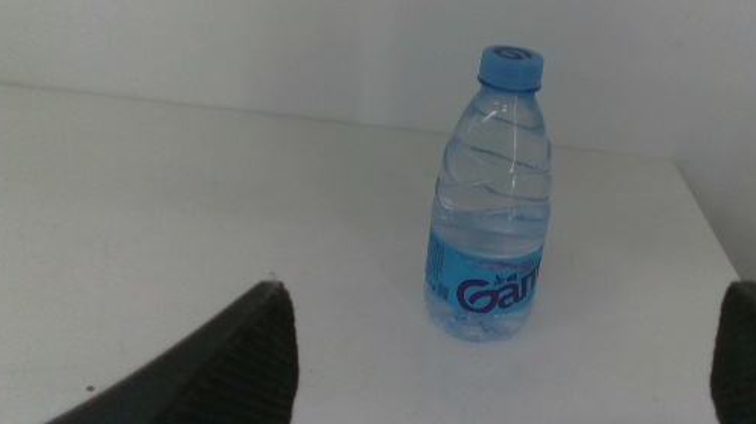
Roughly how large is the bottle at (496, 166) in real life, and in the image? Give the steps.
True span: about 16.3 cm
Opposite edges: (472, 339), (514, 47)
Span in pixels = sqrt((514 - 472)^2 + (339 - 47)^2) = 295 px
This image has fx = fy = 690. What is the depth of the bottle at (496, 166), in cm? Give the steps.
Depth = focal length * true span / span in pixels = 690 * 16.3 / 295 = 38.1 cm
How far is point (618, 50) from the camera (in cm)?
61.0
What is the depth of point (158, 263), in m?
0.424
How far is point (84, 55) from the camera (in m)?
0.622
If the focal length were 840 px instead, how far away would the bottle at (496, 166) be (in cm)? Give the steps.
Depth = focal length * true span / span in pixels = 840 * 16.3 / 295 = 46.4 cm
